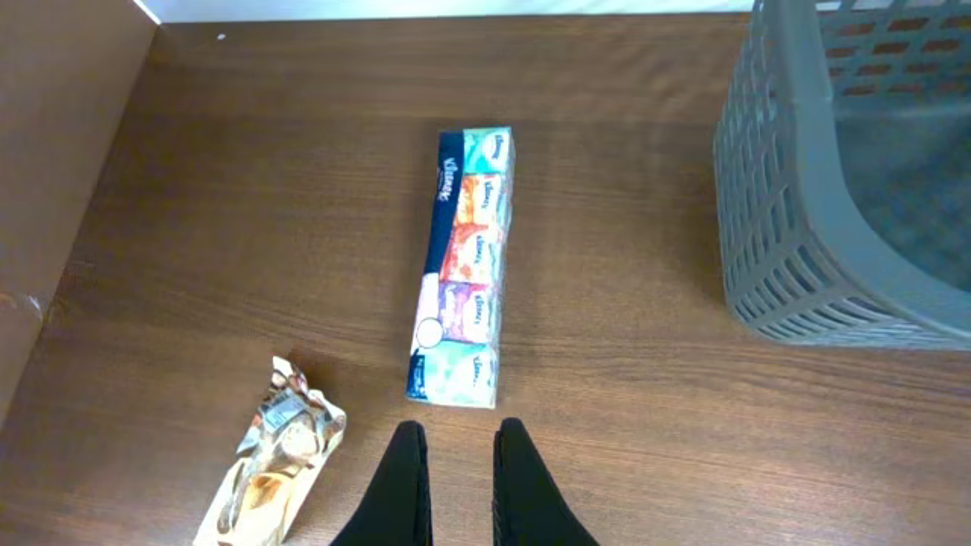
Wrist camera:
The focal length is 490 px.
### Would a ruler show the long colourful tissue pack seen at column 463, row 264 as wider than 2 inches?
yes

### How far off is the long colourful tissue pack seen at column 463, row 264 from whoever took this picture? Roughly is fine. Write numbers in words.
eighteen inches

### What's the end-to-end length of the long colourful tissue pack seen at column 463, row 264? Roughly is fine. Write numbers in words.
ten inches

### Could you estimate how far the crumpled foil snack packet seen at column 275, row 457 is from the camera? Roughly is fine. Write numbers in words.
seventeen inches

